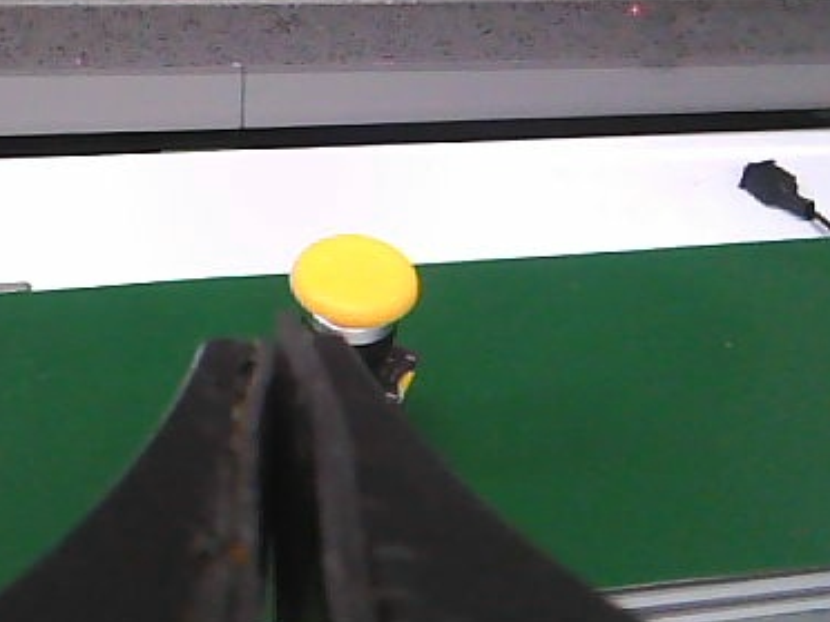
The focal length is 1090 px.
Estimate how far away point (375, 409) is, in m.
0.102
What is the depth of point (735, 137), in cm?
65.7
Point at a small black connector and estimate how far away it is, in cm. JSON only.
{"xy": [768, 183], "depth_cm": 60.1}
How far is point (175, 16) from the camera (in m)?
0.567
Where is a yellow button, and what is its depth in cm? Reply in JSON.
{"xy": [351, 279], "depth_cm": 31.7}
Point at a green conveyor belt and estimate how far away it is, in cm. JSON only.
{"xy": [739, 409], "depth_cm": 38.4}
